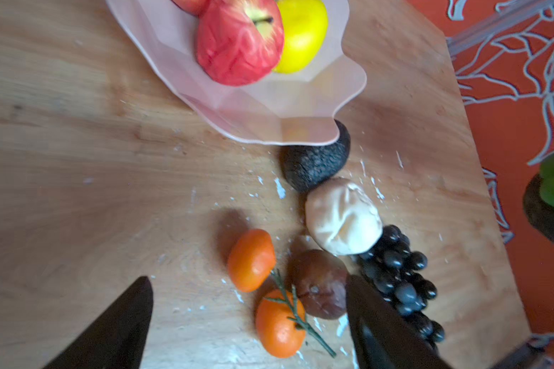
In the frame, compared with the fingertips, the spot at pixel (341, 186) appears higher.
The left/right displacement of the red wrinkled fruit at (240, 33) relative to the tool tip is 0.4 cm to the left.
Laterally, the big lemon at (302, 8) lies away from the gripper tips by 5.4 cm to the right.
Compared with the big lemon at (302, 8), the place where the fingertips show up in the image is lower.
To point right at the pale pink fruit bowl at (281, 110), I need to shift 3.7 cm to the right and 1.3 cm up.
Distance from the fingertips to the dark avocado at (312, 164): 15.0 cm.
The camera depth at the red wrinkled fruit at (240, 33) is 18.4 cm.
